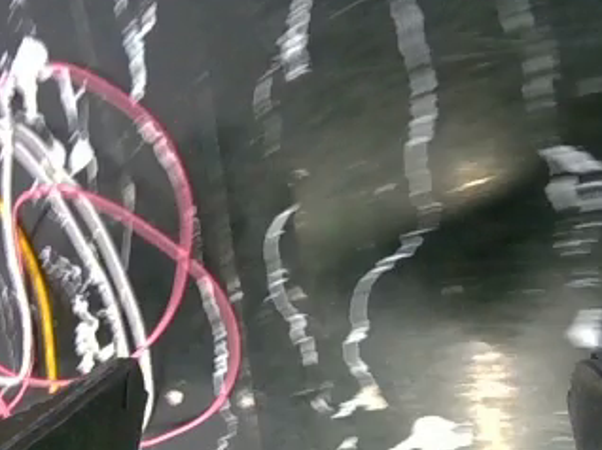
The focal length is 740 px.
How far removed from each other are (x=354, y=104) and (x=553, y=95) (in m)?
0.044

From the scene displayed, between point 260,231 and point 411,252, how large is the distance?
0.042 m

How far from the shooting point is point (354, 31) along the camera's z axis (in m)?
0.161

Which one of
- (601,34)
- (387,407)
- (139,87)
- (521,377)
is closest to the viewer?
(601,34)

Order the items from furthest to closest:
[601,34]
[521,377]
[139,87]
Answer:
[139,87] > [521,377] > [601,34]

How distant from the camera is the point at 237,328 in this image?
198 millimetres

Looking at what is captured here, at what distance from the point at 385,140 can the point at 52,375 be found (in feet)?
0.482

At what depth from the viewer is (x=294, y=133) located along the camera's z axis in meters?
0.175

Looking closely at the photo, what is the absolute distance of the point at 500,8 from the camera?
0.469ft

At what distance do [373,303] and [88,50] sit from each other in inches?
4.09

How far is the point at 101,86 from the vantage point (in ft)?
0.677

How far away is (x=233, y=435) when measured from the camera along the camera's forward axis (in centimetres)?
20.8

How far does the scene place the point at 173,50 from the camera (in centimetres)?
19.0

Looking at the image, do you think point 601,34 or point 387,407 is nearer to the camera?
point 601,34

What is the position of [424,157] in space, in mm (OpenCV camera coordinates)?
(27, -14, 158)

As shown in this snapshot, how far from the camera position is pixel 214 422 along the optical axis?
21.1 cm

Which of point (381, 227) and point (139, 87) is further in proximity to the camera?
point (139, 87)

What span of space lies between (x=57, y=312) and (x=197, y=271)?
6.3cm

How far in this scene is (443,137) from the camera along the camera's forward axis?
15.5 centimetres

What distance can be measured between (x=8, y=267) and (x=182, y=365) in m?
0.075

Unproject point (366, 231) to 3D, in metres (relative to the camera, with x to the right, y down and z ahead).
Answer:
(0.015, 0.002, 0.170)

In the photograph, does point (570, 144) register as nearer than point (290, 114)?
Yes

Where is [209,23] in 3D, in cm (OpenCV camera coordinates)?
(-2.1, -4.8, 18.2)
